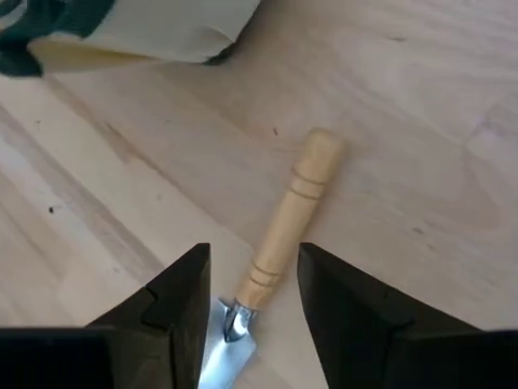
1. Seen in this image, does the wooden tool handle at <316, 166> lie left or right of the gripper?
right
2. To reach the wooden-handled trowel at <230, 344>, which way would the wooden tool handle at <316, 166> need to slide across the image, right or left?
left
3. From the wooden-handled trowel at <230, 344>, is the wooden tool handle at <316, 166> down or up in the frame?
up
